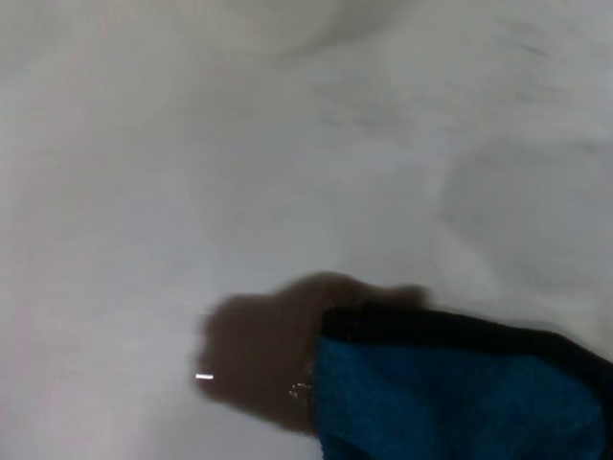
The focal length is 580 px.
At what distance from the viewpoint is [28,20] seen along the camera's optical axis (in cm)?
22.5

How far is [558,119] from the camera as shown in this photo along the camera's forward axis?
0.216 metres

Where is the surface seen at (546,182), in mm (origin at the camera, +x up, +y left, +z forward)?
(18, -85, 214)

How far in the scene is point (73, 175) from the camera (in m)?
0.217

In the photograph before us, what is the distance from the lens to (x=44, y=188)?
21.7 cm

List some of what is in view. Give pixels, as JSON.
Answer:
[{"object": "stain", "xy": [260, 350]}]

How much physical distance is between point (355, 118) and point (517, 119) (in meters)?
0.060

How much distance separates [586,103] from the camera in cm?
21.6

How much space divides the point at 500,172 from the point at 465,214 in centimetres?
2.0

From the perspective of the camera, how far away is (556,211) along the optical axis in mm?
213

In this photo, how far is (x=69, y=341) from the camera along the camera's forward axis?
0.695ft

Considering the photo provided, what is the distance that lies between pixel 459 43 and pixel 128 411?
7.14 inches

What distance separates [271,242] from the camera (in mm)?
212

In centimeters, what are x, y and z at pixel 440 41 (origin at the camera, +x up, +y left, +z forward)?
(7.1, -4.8, 21.9)

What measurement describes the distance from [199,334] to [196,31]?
0.371 feet
